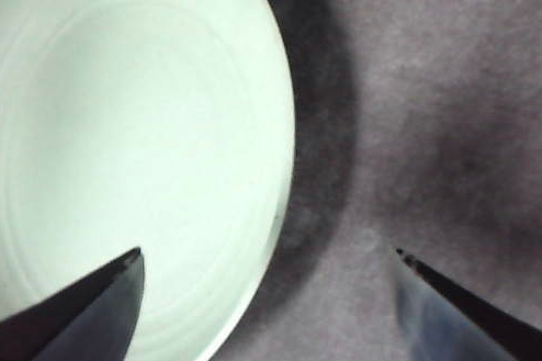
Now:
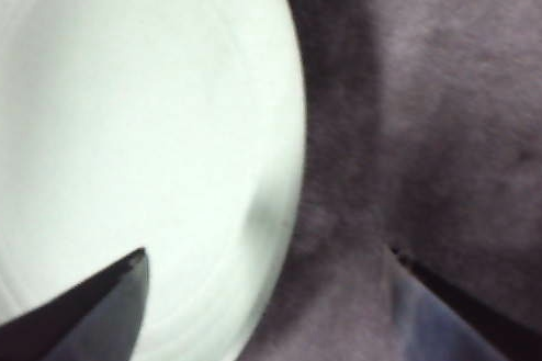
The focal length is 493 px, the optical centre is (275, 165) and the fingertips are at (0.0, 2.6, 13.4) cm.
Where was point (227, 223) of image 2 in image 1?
[227, 222]
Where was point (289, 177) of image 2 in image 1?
[280, 180]
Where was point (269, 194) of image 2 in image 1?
[264, 198]
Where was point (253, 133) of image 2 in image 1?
[252, 146]
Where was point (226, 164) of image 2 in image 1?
[228, 171]
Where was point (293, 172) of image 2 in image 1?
[284, 176]
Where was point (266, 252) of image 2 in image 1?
[261, 244]
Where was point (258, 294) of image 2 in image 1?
[252, 280]
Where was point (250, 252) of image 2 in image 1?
[247, 245]
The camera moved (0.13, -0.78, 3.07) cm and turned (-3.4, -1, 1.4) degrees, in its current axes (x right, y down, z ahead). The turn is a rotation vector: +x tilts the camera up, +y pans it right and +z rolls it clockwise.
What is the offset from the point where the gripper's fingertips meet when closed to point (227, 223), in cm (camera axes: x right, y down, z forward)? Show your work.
Same point in image 1: (227, 222)
Lens distortion: small
Without the rotation = (227, 222) rotated by (3.4, 1, -1.4) degrees = (237, 194)
Parallax in y = 194 - 223 = -29 px
Pixels from centre = 194 - 165 = 29 px
Depth = (focal length × move down - pixels from centre × move ahead) / parallax = (493 × (-0.78) - 29 × 3.07) / (-29) = (-384.54 - 89.03) / (-29) = -473.57 / (-29) = 16.3 cm
Right of the camera = (x - centre x) × depth / focal length = (227 - 275) × 16.3 / 493 = -1.6 cm
Down from the camera = (y - centre y) × depth / focal length = (223 - 165) × 16.3 / 493 = 1.9 cm
From the fingertips = (right, down, depth) - fingertips = (-1.6, 1.9, 16.3) - (0.0, 2.6, 13.4) = (-1.6, -0.7, 2.9) cm
Between the fingers? no
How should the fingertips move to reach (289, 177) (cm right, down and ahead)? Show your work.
Same point in image 1: (280, 180)
Lens distortion: small
Without the rotation = (280, 180) rotated by (3.4, 1, -1.4) degrees = (289, 151)
Parallax in y = 151 - 177 = -26 px
Pixels from centre = 151 - 165 = -14 px
Depth = (focal length × move down - pixels from centre × move ahead) / parallax = (493 × (-0.78) - (-14) × 3.07) / (-26) = (-384.54 - (-42.98)) / (-26) = -341.56 / (-26) = 13.1 cm
Right of the camera = (x - centre x) × depth / focal length = (289 - 275) × 13.1 / 493 = 0.4 cm
Down from the camera = (y - centre y) × depth / focal length = (177 - 165) × 13.1 / 493 = 0.3 cm
From the fingertips = (right, down, depth) - fingertips = (0.4, 0.3, 13.1) - (0.0, 2.6, 13.4) = (0.4, -2.3, -0.3) cm
Between the fingers? no
